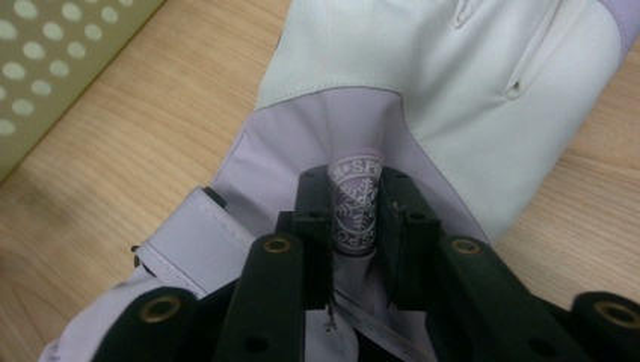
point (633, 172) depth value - 147 mm
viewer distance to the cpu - not in this picture
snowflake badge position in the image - (355, 211)
